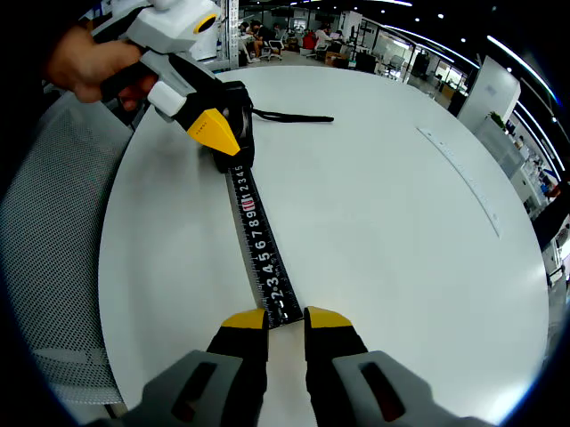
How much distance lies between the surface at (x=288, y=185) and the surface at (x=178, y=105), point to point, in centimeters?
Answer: 12.7 centimeters
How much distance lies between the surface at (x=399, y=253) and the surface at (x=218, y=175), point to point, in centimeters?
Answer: 19.8 centimeters
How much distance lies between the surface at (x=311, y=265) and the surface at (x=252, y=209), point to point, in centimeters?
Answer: 6.7 centimeters
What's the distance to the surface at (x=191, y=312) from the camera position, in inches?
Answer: 4.6 inches
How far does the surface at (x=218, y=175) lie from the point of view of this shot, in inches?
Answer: 7.4 inches
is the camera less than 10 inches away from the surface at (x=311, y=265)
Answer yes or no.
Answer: yes
